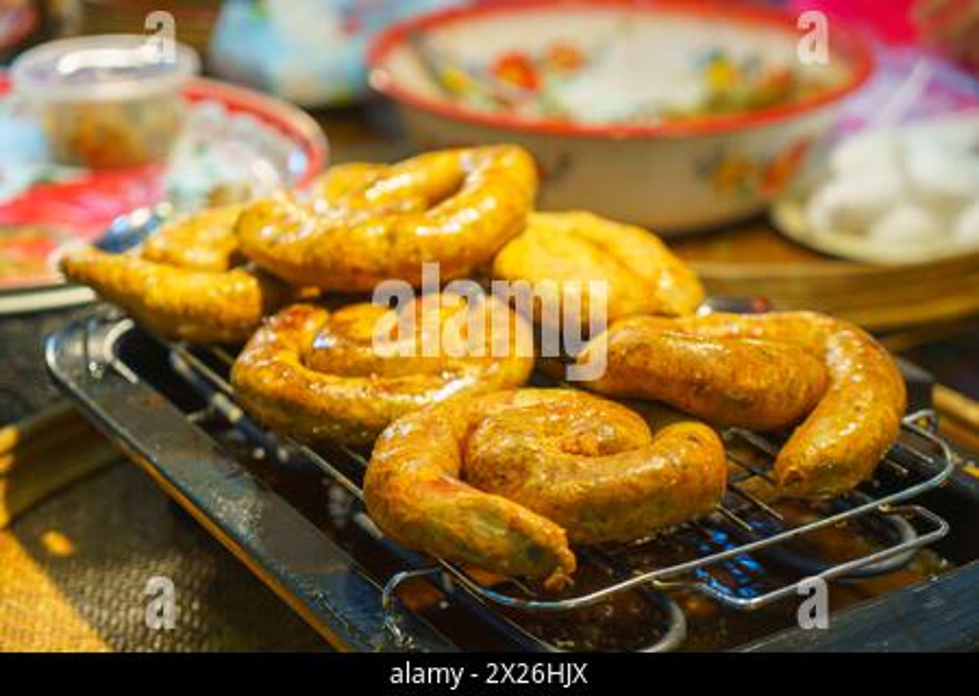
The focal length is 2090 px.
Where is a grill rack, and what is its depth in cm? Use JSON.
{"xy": [599, 557], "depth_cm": 77.1}
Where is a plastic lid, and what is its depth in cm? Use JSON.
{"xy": [103, 68], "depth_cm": 133.3}
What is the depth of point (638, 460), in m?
0.745
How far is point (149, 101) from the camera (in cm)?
127.9
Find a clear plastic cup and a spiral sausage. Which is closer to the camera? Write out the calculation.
Clear plastic cup: pixel (107, 96), depth ~ 128.4 cm
Spiral sausage: pixel (538, 477), depth ~ 74.5 cm
Depths: 74.5 < 128.4
Closer: spiral sausage
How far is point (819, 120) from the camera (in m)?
1.204
